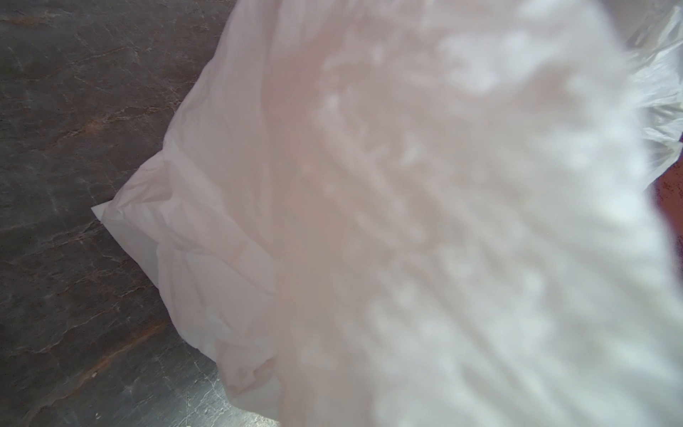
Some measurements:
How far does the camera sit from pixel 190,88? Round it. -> 25 centimeters.
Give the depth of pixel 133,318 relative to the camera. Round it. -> 18 centimeters.
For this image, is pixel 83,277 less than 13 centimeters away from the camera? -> No.
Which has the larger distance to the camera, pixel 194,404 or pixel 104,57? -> Pixel 104,57.
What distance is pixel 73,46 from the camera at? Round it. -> 21 centimeters.
